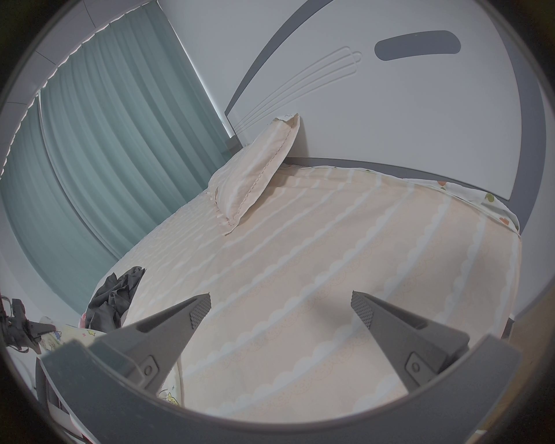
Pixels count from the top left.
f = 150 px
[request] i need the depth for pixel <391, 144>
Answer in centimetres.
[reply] Around 25.5 cm.
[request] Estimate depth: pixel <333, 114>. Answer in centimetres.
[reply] Around 32.7 cm.
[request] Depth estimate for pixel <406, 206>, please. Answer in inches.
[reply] Around 8.6 in.
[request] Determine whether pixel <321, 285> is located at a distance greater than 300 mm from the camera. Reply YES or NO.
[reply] NO.
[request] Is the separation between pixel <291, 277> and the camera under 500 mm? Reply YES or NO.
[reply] YES.
